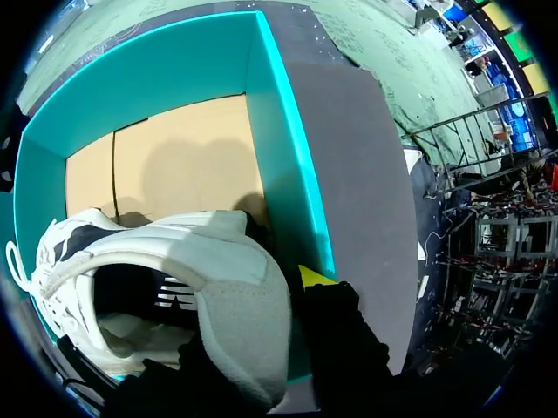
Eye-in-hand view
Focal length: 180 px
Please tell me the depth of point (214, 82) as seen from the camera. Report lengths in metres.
It's roughly 0.181 m from the lens.
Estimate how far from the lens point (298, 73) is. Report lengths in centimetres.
Maybe 25.6 cm.
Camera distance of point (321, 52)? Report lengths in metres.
About 1.217 m.
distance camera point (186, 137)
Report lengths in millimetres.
Roughly 204 mm.
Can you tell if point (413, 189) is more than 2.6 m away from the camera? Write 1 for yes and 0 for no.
0
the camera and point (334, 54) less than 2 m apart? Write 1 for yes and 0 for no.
1
